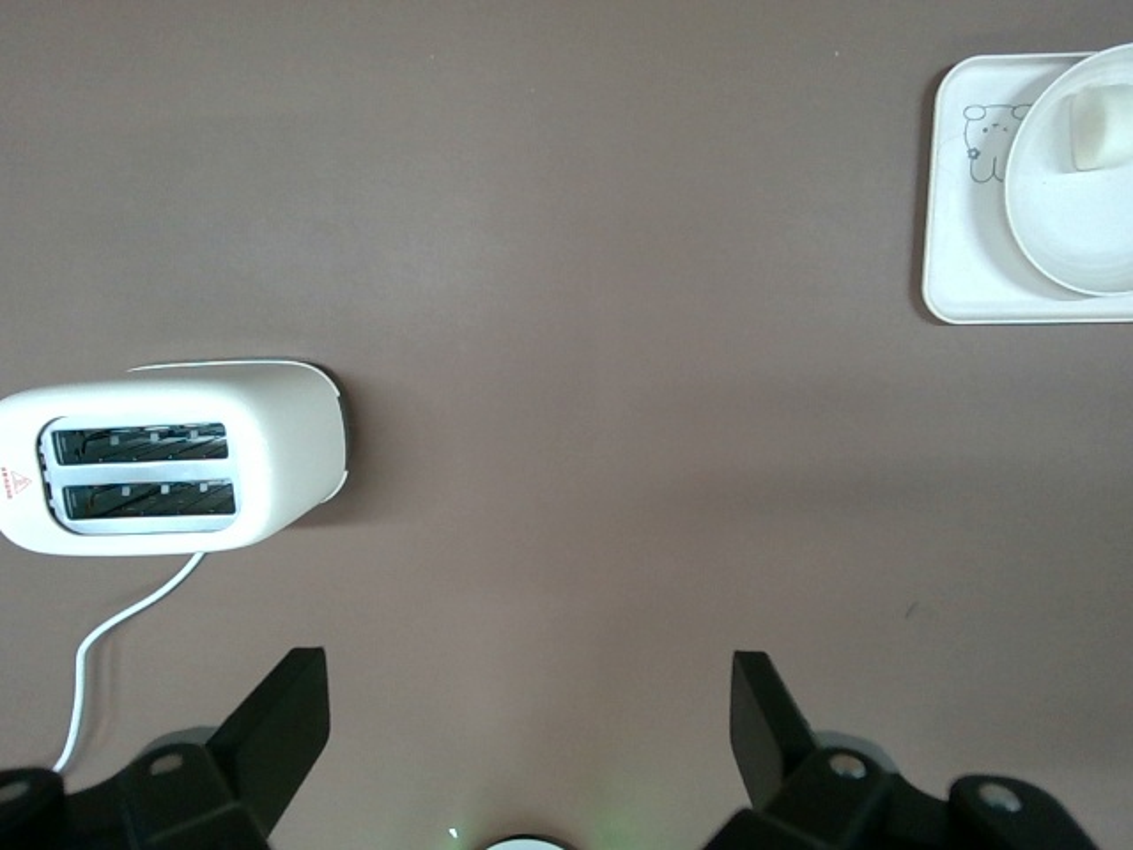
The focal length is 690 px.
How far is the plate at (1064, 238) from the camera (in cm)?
56.2
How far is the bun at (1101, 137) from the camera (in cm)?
54.2
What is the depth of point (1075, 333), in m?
0.613
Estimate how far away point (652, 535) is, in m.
0.654
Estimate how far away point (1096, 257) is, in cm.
59.9
